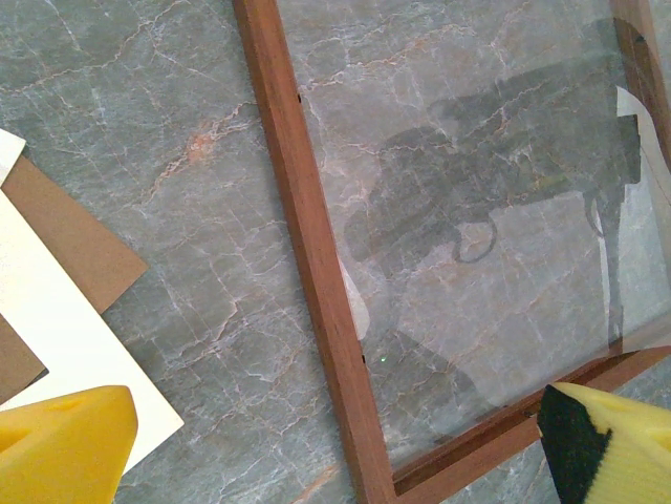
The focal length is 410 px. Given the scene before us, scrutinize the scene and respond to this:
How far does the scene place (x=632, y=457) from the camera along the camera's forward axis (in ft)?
0.21

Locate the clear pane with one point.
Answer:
[493,274]

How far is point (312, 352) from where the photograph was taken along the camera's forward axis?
0.665 ft

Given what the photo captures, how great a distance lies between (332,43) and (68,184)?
14.6cm

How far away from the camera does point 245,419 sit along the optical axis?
187 millimetres

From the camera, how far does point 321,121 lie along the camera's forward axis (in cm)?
21.2

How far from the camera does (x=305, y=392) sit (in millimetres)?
200

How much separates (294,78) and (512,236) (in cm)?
16.9

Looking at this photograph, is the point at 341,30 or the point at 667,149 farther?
the point at 667,149

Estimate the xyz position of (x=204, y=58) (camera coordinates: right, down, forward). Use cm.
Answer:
(-5.8, -9.0, 19.0)

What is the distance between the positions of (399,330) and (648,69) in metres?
0.32

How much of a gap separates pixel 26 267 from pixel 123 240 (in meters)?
0.03

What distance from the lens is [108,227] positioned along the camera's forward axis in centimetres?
16.9

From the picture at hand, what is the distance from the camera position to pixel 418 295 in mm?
231

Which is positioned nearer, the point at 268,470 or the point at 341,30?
the point at 268,470

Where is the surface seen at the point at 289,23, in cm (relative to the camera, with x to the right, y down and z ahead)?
(-2.1, -11.7, 20.9)

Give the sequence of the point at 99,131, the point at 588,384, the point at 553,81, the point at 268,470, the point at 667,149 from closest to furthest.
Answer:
1. the point at 99,131
2. the point at 268,470
3. the point at 588,384
4. the point at 553,81
5. the point at 667,149

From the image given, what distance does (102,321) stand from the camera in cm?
16.3
